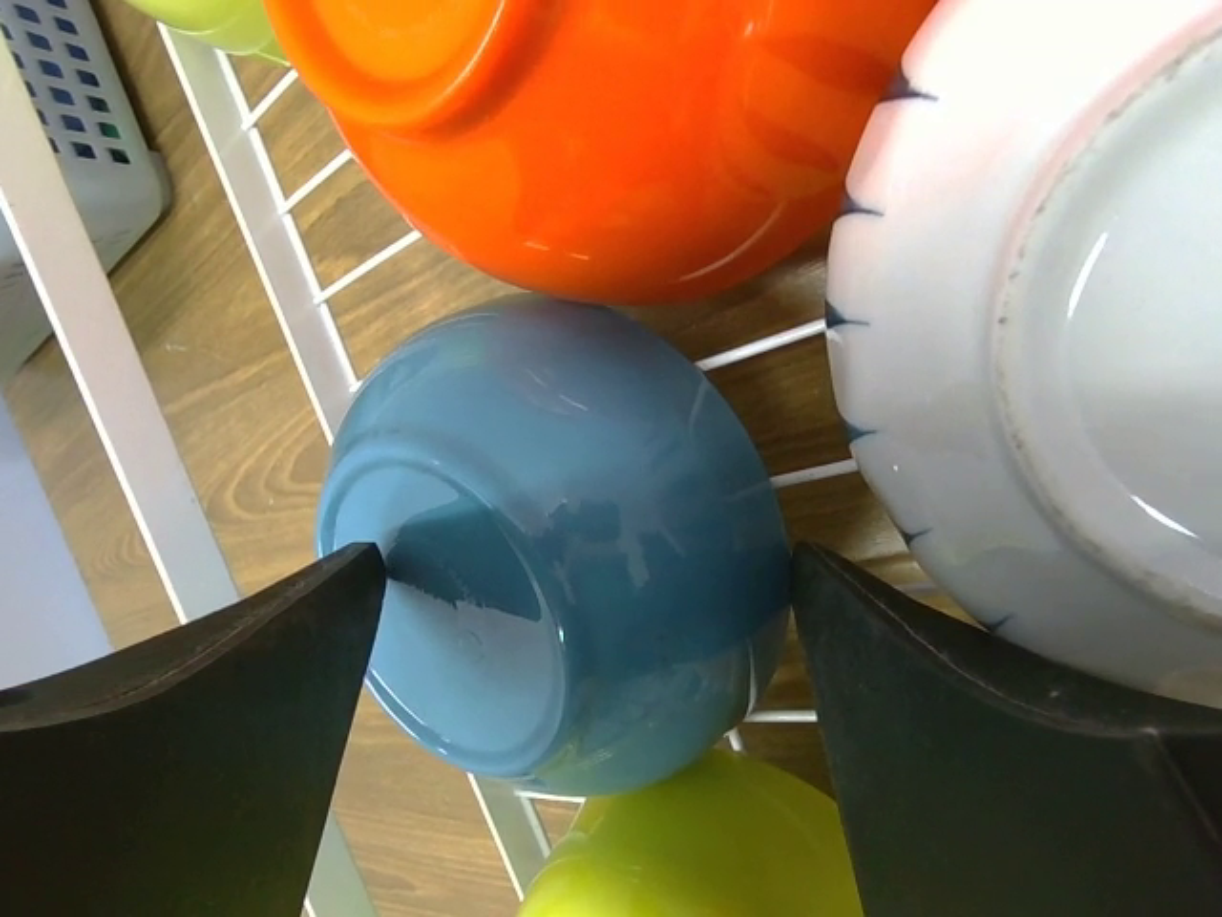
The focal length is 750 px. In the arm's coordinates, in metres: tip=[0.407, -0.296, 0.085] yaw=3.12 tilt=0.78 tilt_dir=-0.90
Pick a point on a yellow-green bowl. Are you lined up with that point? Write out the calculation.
Yellow-green bowl: pixel (688, 862)
Spot straight below the gripper: (584, 561)
Error right in the picture ≈ 0.026 m
Error up in the picture ≈ -0.058 m
Picture right, in the arm's axes = (cos(yaw), sin(yaw)) = (cos(3.12), sin(3.12)) = (-1.000, 0.022)
Picture up, in the arm's axes = (-sin(yaw), cos(yaw)) = (-0.022, -1.000)
Move = error right × picture right + error up × picture up = 0.026 × (-1.000, 0.022) + (-0.058) × (-0.022, -1.000) = (-0.025, 0.059) m
Goal = tip + move = (0.407, -0.296) + (-0.025, 0.059) = (0.382, -0.237) m
Length of the move = √((-0.025)² + 0.059²) = 0.064 m
Lined up (within 0.02 m)? 0.064 ≥ 0.02, so no
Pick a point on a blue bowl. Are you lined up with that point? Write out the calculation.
Blue bowl: pixel (556, 554)
Spot straight below the gripper: (584, 561)
Error right in the picture ≈ 0.009 m, ignoring height (the point only appears left of the landing spot because of the viewpoint)
Error up in the picture ≈ 0.010 m
Picture right, in the arm's axes = (cos(yaw), sin(yaw)) = (cos(3.12), sin(3.12)) = (-1.000, 0.022)
Picture up, in the arm's axes = (-sin(yaw), cos(yaw)) = (-0.022, -1.000)
Move = error right × picture right + error up × picture up = 0.009 × (-1.000, 0.022) + 0.010 × (-0.022, -1.000) = (-0.009, -0.010) m
Goal = tip + move = (0.407, -0.296) + (-0.009, -0.010) = (0.398, -0.306) m
Length of the move = √((-0.009)² + (-0.010)²) = 0.013 m
Lined up (within 0.02 m)? 0.013 < 0.02, so yes
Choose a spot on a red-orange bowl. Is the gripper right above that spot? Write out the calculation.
Red-orange bowl: pixel (611, 134)
Spot straight below the gripper: (584, 561)
Error right in the picture ≈ 0.021 m
Error up in the picture ≈ 0.074 m
Picture right, in the arm's axes = (cos(yaw), sin(yaw)) = (cos(3.12), sin(3.12)) = (-1.000, 0.022)
Picture up, in the arm's axes = (-sin(yaw), cos(yaw)) = (-0.022, -1.000)
Move = error right × picture right + error up × picture up = 0.021 × (-1.000, 0.022) + 0.074 × (-0.022, -1.000) = (-0.023, -0.074) m
Goal = tip + move = (0.407, -0.296) + (-0.023, -0.074) = (0.384, -0.370) m
Length of the move = √((-0.023)² + (-0.074)²) = 0.077 m
Lined up (within 0.02 m)? 0.077 ≥ 0.02, so no
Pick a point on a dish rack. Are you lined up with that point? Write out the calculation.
Dish rack: pixel (251, 230)
Spot straight below the gripper: (584, 561)
Error right in the picture ≈ -0.119 m
Error up in the picture ≈ 0.064 m
Picture right, in the arm's axes = (cos(yaw), sin(yaw)) = (cos(3.12), sin(3.12)) = (-1.000, 0.022)
Picture up, in the arm's axes = (-sin(yaw), cos(yaw)) = (-0.022, -1.000)
Move = error right × picture right + error up × picture up = -0.119 × (-1.000, 0.022) + 0.064 × (-0.022, -1.000) = (0.118, -0.067) m
Goal = tip + move = (0.407, -0.296) + (0.118, -0.067) = (0.525, -0.363) m
Length of the move = √(0.118² + (-0.067)²) = 0.136 m
Lined up (within 0.02 m)? 0.136 ≥ 0.02, so no
